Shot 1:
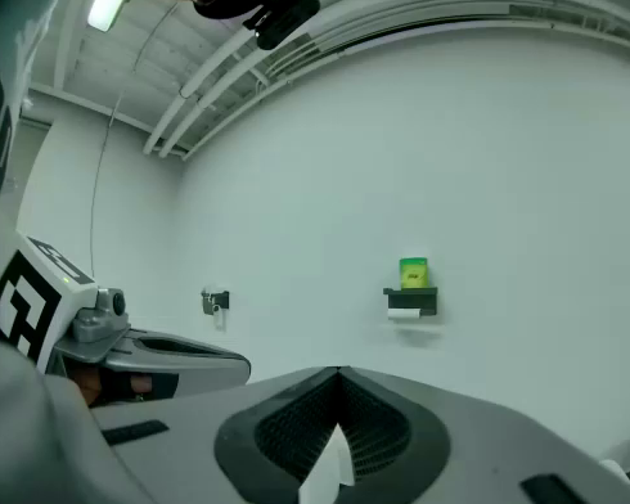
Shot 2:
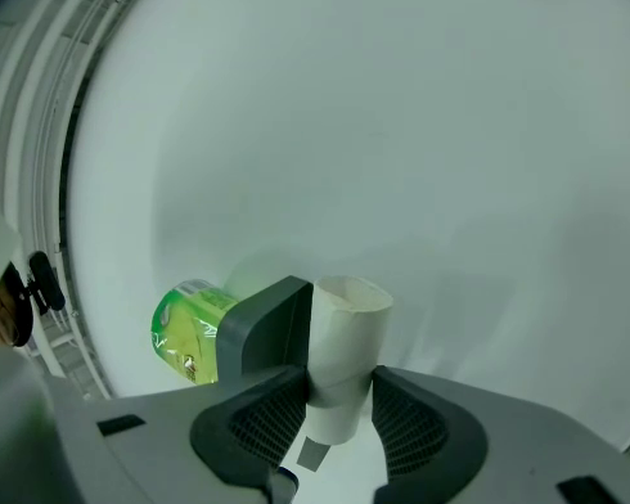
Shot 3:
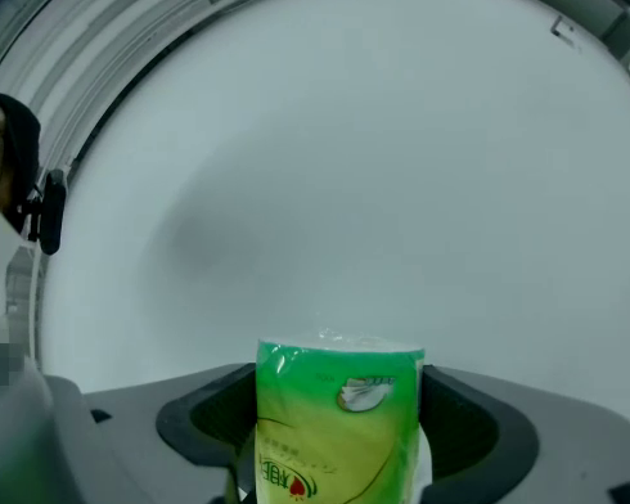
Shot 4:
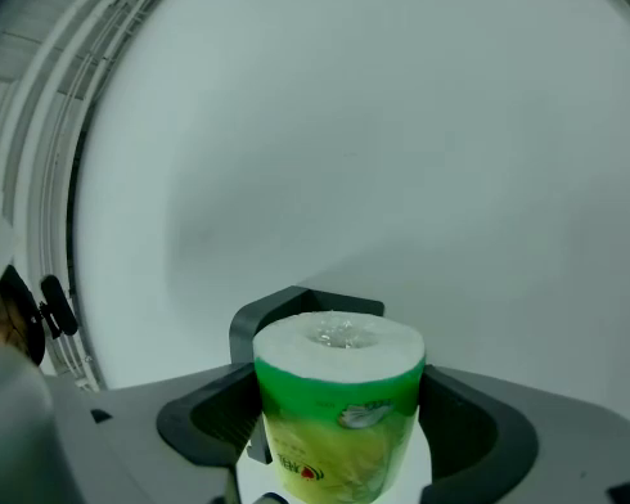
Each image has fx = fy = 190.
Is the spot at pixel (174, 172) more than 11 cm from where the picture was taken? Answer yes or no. Yes.
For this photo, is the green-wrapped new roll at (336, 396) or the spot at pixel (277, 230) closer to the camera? The green-wrapped new roll at (336, 396).
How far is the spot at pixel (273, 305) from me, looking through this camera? 13.4 cm.
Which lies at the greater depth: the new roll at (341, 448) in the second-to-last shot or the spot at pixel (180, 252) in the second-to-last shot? The spot at pixel (180, 252) in the second-to-last shot.
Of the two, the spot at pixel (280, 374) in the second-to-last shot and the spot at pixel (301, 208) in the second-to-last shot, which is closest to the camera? The spot at pixel (280, 374) in the second-to-last shot.
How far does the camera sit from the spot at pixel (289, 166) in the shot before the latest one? 19.4 cm.
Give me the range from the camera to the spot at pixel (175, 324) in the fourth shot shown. 27.9 cm.
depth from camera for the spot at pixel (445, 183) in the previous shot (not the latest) 15.0 cm.
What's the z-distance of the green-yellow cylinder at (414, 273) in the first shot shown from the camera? 54.7 cm.
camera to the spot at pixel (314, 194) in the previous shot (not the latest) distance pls 18.0 cm.
